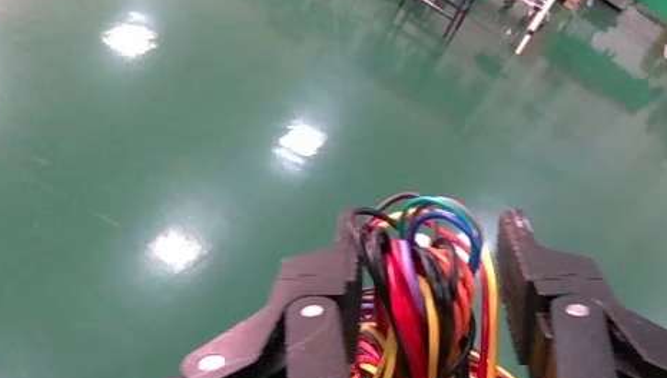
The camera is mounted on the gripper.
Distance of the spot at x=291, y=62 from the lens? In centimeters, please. 251.7 centimeters
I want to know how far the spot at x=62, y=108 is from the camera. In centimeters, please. 180.7 centimeters
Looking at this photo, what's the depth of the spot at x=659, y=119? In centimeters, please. 381.1 centimeters
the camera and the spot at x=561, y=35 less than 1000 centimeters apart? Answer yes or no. Yes
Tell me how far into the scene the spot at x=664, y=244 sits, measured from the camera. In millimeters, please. 2659 millimeters
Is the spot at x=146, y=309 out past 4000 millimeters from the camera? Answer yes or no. No
